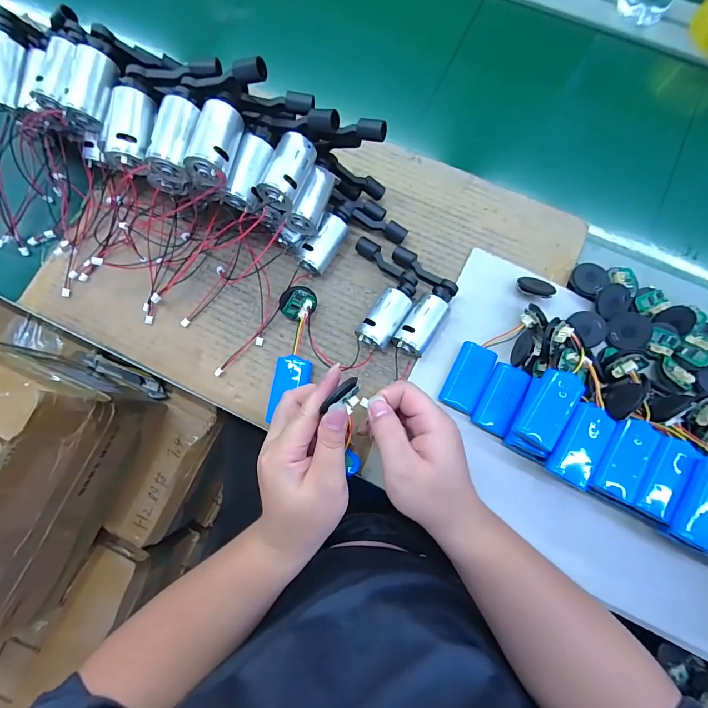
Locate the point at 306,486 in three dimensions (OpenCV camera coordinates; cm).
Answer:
(-3.4, 9.5, 26.5)

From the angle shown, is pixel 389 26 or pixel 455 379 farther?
pixel 389 26

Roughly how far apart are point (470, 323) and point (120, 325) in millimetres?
379

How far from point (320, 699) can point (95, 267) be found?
1.482ft

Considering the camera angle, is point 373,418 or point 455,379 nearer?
point 373,418

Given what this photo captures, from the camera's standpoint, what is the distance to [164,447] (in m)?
0.636

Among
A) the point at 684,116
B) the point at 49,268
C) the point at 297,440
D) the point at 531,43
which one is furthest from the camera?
the point at 531,43

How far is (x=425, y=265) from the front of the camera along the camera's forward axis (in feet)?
1.349

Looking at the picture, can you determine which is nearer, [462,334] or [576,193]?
[462,334]

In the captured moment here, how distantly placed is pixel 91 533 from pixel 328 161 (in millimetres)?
649

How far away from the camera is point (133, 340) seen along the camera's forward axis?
0.399 meters

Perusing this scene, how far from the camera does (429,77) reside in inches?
32.08

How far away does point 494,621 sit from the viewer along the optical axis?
29.1 centimetres

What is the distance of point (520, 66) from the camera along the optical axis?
0.741 metres

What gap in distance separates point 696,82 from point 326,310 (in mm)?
614

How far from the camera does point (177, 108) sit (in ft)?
1.020

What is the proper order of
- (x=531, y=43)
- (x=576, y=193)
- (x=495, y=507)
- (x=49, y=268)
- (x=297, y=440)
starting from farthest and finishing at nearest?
(x=576, y=193), (x=531, y=43), (x=49, y=268), (x=495, y=507), (x=297, y=440)

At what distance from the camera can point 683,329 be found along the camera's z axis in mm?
371

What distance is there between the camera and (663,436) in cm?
31.7

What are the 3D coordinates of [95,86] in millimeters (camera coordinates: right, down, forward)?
(-235, -243, 335)

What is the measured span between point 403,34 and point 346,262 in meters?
0.676

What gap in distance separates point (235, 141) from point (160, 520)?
595 mm

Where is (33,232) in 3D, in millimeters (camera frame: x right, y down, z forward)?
(-369, -141, 425)
